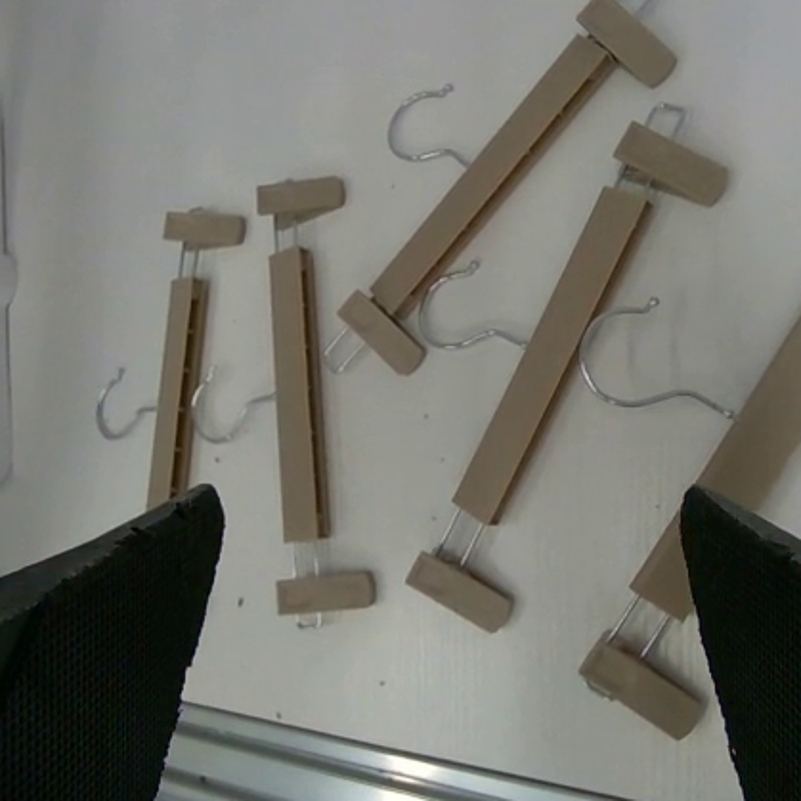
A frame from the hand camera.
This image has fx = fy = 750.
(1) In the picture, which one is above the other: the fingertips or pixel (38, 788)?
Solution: the fingertips
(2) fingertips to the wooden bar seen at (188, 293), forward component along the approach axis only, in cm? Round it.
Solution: roughly 31 cm
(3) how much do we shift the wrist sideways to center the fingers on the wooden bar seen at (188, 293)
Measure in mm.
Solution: 190 mm to the left
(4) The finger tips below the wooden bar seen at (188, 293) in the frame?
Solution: yes
